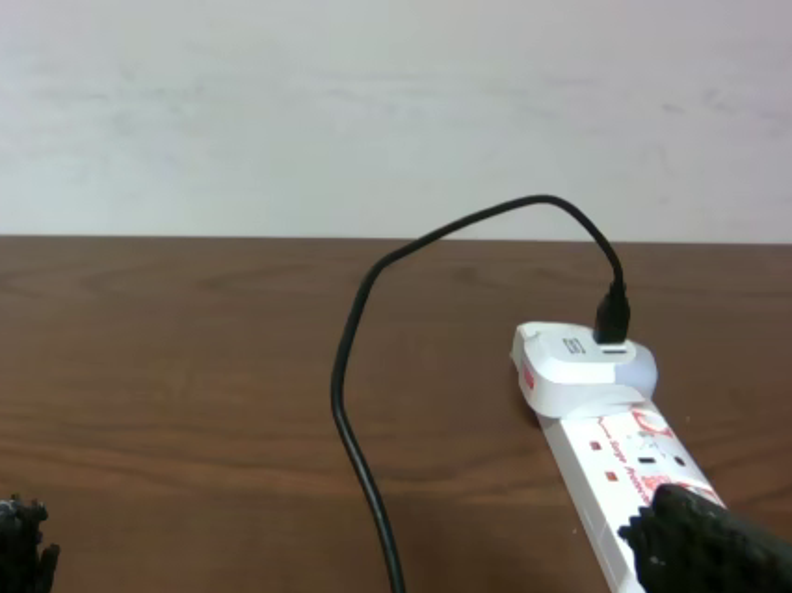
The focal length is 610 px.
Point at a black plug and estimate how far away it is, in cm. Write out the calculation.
Position in the image: (612, 322)
Opposite edges: (608, 342), (618, 282)
Span in pixels = √((618 − 608)² + (342 − 282)²) = 61 px
Actual span ≈ 3.4 cm
Depth = focal length × actual span / span in pixels = 610 × 3.4 / 61 = 34.0 cm
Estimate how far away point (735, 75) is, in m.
0.531
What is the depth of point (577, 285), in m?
0.517
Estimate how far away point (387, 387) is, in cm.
40.0
